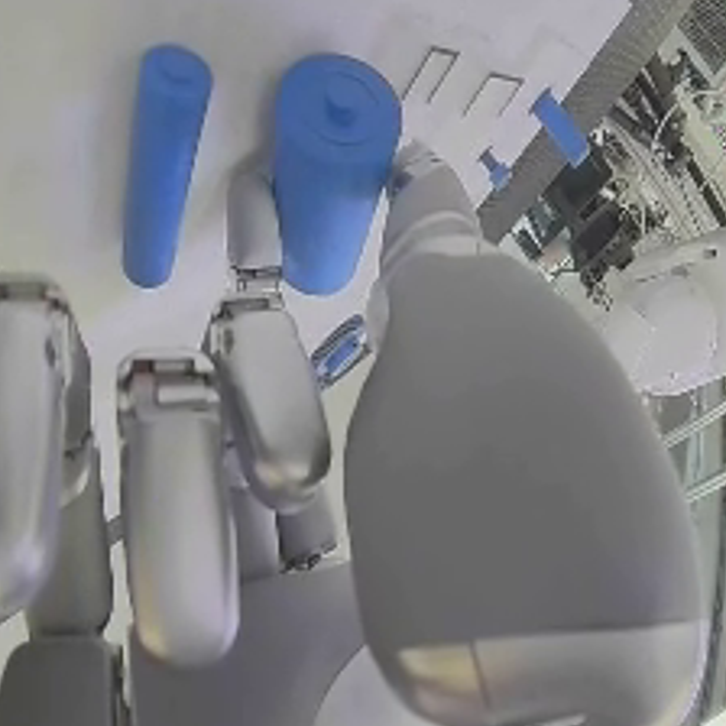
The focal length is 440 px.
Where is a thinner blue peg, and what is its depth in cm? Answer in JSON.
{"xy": [160, 163], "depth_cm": 8.6}
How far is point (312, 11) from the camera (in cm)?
10.1
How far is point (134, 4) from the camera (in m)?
0.070
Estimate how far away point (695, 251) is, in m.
0.322
